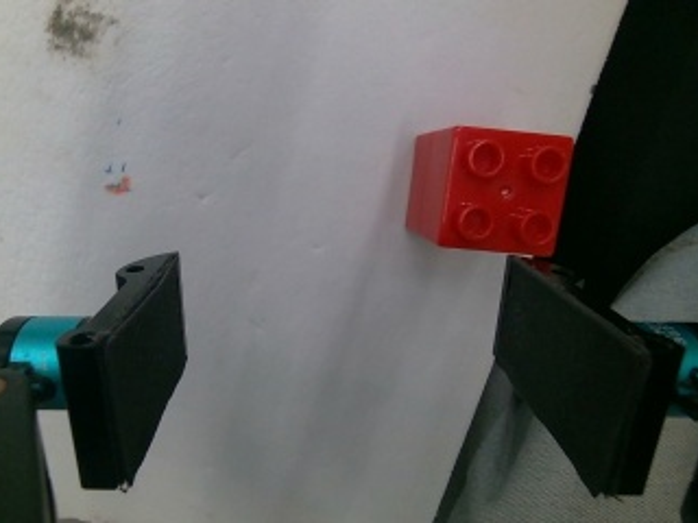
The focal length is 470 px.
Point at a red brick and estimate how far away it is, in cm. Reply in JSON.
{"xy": [491, 190], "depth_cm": 12.1}
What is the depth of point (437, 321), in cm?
16.7
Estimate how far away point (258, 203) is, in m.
0.162
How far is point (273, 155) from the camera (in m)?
0.159
